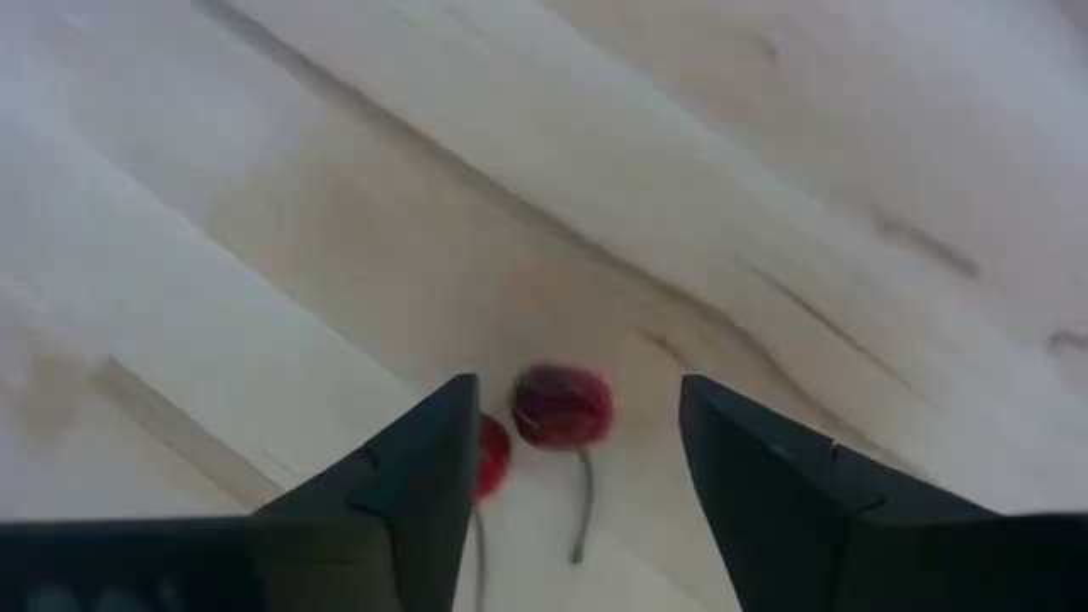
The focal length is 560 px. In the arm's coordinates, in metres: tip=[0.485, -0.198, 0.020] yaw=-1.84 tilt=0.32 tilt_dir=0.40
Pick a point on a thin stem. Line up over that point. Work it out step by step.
Thin stem: pixel (583, 453)
Spot straight below the gripper: (604, 375)
Gap right in the image ≈ -0.005 m
Gap up in the image ≈ -0.019 m
Image right, in the arm's axes = (cos(yaw), sin(yaw)) = (cos(-1.84), sin(-1.84)) = (-0.266, -0.964)
Image up, in the arm's axes = (-sin(yaw), cos(yaw)) = (0.964, -0.266)
Move = gap right × image right + gap up × image up = -0.005 × (-0.266, -0.964) + (-0.019) × (0.964, -0.266) = (-0.017, 0.010) m
Target = tip + move = (0.485, -0.198) + (-0.017, 0.010) = (0.468, -0.188) m
Length of the move = √((-0.017)² + 0.010²) = 0.01972 m
Lined up already (within 0.02 m)? 0.01972 < 0.02, so yes
